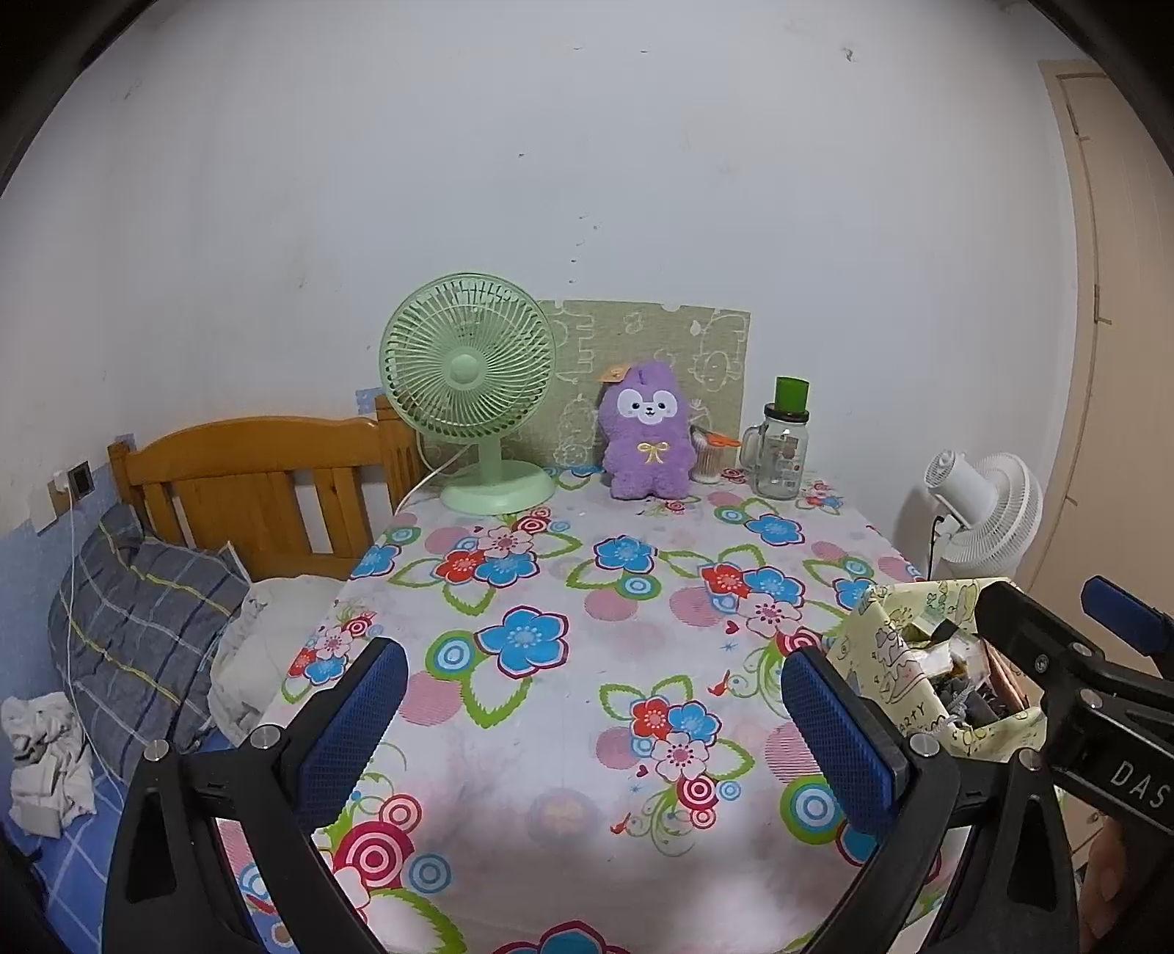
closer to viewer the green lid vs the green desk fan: green desk fan
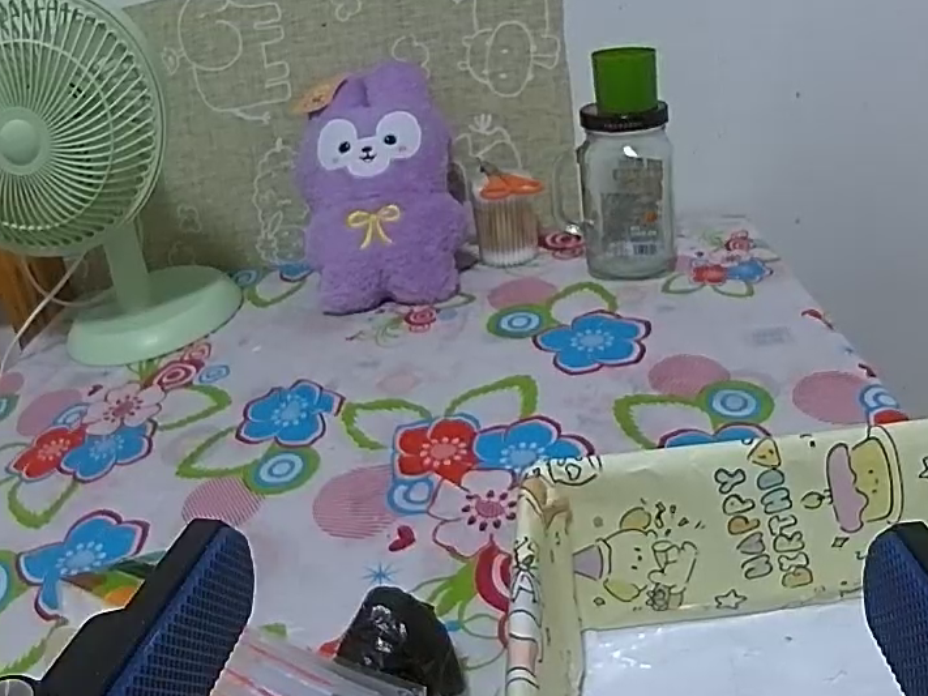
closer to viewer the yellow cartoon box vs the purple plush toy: yellow cartoon box
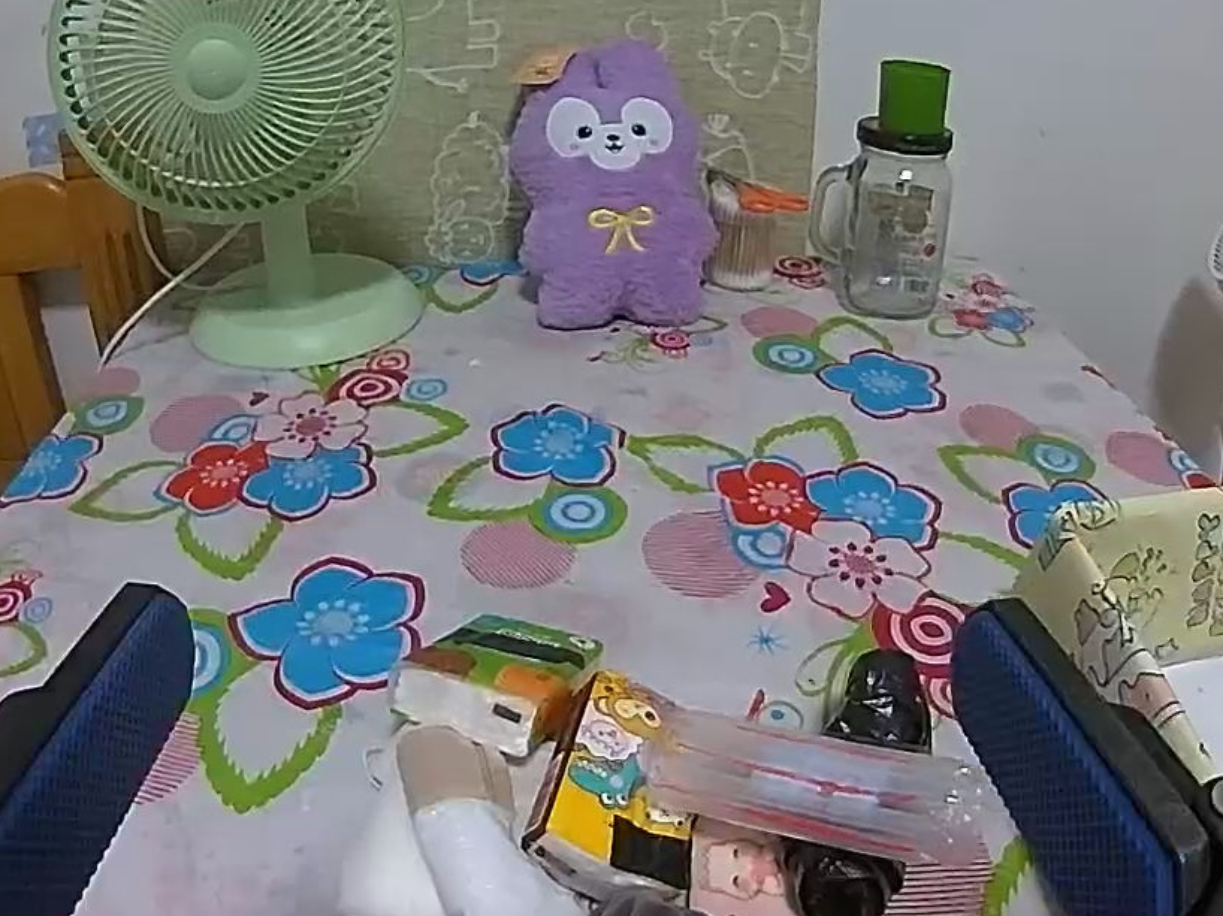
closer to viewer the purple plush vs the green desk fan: green desk fan
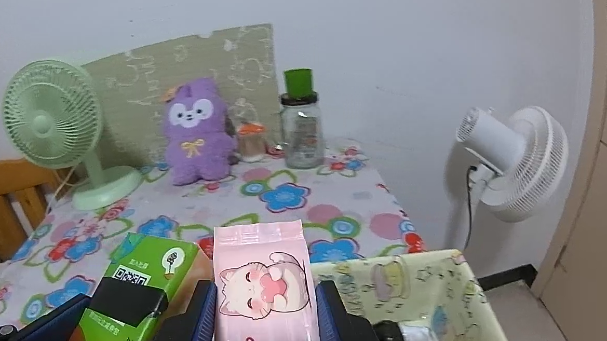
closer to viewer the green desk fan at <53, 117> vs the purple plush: green desk fan
